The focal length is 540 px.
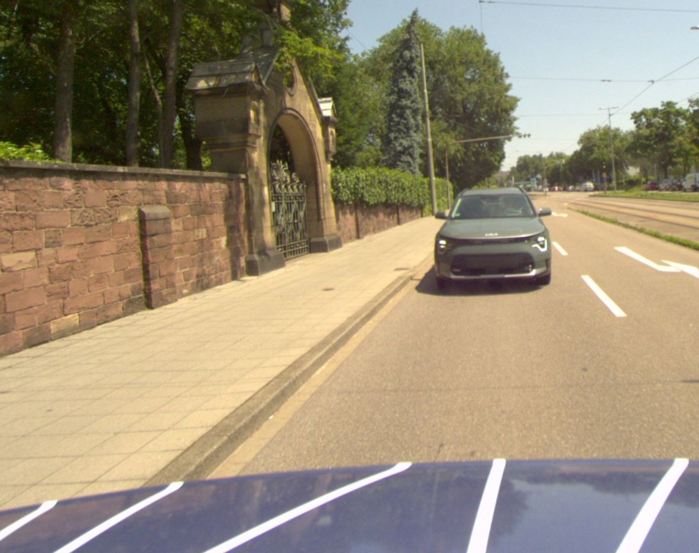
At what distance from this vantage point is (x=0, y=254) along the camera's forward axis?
650cm

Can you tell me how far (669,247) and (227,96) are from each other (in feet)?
35.7

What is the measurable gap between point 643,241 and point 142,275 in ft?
40.9

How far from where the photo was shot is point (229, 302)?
925 cm

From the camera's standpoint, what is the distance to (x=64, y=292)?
725 centimetres

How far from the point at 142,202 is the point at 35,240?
5.61ft

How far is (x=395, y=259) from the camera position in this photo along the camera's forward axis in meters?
13.4

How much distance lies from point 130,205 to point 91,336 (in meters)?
1.75

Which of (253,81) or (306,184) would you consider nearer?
(253,81)

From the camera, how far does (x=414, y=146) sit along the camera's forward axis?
37.2 meters

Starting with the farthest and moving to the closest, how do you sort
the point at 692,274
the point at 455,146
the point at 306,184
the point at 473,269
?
the point at 455,146
the point at 306,184
the point at 692,274
the point at 473,269

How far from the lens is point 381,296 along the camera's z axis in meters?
8.61

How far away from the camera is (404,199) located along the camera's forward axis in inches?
961

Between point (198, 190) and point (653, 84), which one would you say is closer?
point (198, 190)

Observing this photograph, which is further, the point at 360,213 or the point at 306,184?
the point at 360,213

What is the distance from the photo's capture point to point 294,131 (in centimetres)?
1386

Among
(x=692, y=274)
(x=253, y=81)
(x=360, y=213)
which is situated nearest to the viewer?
(x=692, y=274)

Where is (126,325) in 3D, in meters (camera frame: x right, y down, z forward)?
(-2.67, 0.55, 8.16)

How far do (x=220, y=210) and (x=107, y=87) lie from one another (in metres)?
17.2

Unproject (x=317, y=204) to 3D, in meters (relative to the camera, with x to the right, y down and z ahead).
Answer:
(-0.69, -1.91, 14.86)

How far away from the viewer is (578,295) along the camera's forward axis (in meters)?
7.85

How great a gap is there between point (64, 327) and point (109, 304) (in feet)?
2.27

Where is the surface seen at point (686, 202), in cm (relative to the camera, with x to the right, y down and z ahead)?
(2034, -411, 2858)
